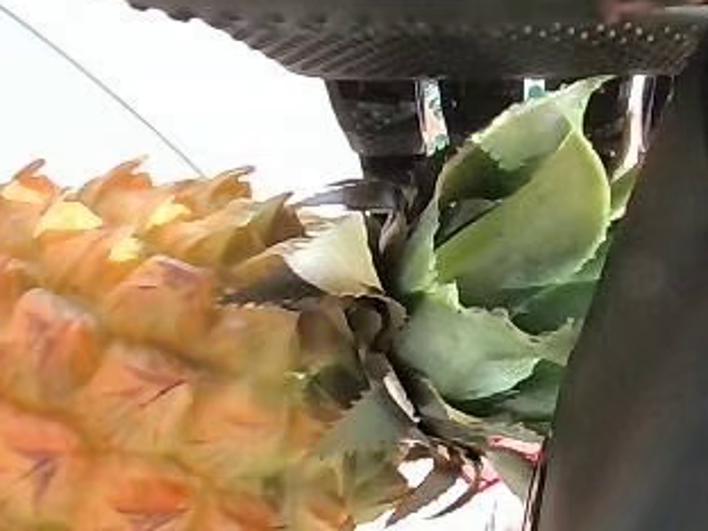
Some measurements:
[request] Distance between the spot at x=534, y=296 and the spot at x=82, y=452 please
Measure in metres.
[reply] 0.060
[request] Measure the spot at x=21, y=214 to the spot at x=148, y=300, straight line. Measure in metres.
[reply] 0.032
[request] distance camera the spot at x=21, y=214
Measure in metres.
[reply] 0.122
